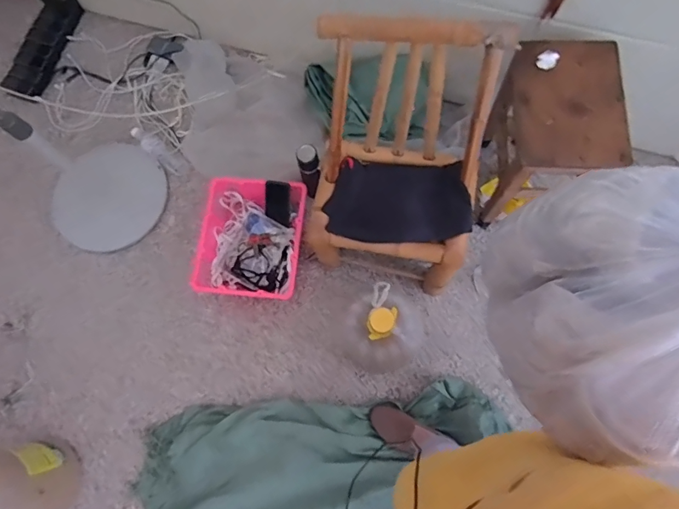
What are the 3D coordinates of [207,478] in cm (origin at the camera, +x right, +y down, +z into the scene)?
(-37.0, 62.5, 120.9)

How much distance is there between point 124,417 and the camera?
1.30 m

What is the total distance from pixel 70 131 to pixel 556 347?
1.68 meters

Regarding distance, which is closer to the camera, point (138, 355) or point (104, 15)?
point (138, 355)

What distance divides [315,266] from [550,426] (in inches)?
36.10

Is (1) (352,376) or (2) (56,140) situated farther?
(2) (56,140)

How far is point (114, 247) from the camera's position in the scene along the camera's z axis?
4.662ft

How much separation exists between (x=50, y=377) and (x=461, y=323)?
4.198 ft

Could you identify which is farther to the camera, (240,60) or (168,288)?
(240,60)

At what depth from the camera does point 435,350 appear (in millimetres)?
1335

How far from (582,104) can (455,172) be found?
0.33 meters

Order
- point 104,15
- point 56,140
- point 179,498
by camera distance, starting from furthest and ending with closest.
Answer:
point 104,15, point 56,140, point 179,498

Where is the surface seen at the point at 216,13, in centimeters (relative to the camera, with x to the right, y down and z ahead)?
(-43.8, -85.6, 154.1)

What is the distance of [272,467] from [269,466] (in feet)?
0.04

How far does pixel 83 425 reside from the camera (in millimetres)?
1286

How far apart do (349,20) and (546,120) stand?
533 millimetres

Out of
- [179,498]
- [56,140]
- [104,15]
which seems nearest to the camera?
[179,498]

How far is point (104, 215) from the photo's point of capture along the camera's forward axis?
142.3 centimetres

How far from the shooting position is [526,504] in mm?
445

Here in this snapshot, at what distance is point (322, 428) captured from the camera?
4.069ft

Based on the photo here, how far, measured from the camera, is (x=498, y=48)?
84.3cm

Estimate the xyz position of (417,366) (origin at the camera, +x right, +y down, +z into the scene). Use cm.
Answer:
(23.2, 33.5, 131.0)

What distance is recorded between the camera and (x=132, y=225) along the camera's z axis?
143.6cm
